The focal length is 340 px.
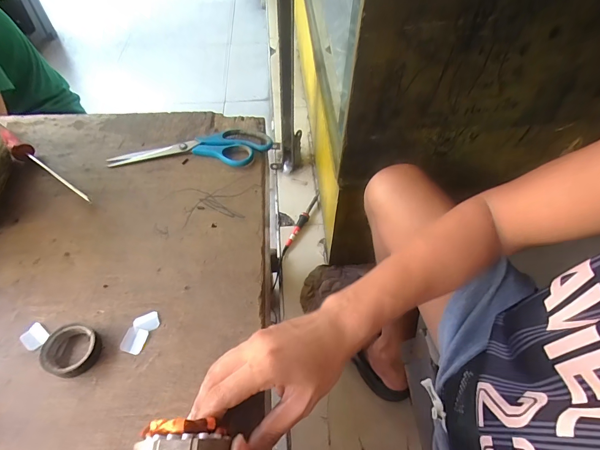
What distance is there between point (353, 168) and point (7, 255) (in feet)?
1.729

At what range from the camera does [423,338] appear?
1.856ft

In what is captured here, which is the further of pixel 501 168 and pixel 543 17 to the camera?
pixel 501 168

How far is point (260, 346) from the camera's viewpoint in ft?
0.892

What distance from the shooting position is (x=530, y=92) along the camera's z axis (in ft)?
1.741

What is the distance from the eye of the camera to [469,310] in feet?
1.516

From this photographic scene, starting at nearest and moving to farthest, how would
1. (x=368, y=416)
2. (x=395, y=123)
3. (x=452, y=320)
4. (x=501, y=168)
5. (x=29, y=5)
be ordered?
(x=452, y=320) → (x=395, y=123) → (x=501, y=168) → (x=368, y=416) → (x=29, y=5)

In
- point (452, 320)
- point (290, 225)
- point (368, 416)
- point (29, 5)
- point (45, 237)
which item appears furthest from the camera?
point (29, 5)

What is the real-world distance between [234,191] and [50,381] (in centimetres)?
28.1

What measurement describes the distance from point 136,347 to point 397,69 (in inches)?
18.88

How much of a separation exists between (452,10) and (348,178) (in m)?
0.314

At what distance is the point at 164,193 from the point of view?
0.457m

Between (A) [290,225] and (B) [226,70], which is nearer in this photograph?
(A) [290,225]

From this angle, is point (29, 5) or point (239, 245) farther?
point (29, 5)

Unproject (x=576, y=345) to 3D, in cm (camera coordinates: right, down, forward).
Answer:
(21.5, 9.4, 26.2)

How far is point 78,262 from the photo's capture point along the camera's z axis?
392 mm

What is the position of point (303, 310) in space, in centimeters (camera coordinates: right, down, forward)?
(1.0, 22.0, 87.0)

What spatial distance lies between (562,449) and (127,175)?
1.785ft

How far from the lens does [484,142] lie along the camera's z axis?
608mm

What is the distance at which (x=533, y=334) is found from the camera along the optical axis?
0.321m

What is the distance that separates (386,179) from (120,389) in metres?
0.416

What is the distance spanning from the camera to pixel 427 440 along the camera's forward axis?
538mm

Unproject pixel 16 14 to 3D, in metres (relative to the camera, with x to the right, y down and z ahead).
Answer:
(-1.645, -1.220, 1.950)
